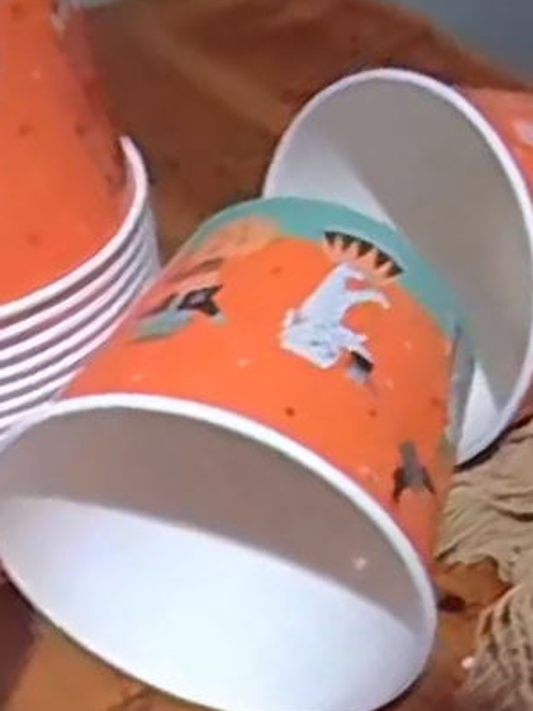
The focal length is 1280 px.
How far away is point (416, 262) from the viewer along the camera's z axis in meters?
0.48

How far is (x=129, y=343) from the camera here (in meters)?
0.43

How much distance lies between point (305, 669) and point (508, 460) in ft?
0.41

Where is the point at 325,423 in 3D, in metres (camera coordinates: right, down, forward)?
(0.019, 0.022, 0.404)

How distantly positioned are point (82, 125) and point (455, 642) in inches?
9.79

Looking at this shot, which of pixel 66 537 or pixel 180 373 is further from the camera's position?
pixel 66 537

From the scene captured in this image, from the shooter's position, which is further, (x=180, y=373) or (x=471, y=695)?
(x=471, y=695)

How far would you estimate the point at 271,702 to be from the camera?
1.612 feet

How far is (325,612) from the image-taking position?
507mm

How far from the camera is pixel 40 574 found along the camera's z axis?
0.49 meters

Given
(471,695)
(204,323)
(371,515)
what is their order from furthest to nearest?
(471,695) > (204,323) > (371,515)

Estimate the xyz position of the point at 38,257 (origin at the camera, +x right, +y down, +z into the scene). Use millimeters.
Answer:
(-82, -35, 478)

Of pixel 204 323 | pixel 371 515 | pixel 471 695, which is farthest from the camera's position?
pixel 471 695

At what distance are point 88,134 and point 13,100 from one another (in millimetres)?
47

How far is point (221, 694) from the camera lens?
49.7 centimetres

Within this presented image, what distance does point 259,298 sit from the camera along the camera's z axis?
0.44 meters

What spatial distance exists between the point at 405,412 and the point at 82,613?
0.15 metres

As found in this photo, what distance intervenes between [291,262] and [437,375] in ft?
0.22

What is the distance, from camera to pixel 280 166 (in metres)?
0.57

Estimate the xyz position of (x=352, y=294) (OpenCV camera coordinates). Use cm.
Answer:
(3.0, -2.1, 45.1)

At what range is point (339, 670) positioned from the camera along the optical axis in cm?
49.3
